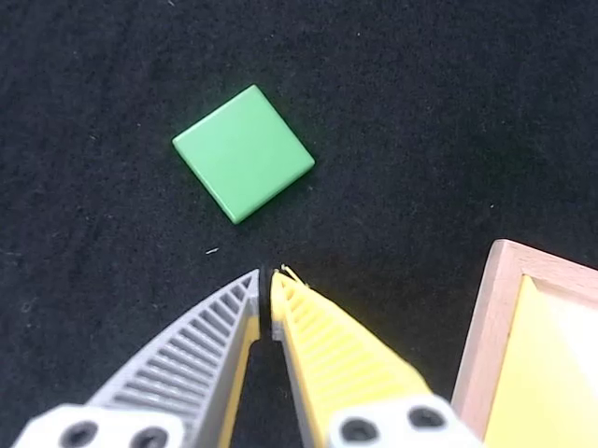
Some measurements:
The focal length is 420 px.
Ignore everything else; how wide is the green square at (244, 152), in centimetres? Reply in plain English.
Side to side, the width of the green square at (244, 152) is about 3.5 cm.
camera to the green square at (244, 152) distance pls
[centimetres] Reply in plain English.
The green square at (244, 152) sits 14.4 cm from the camera.
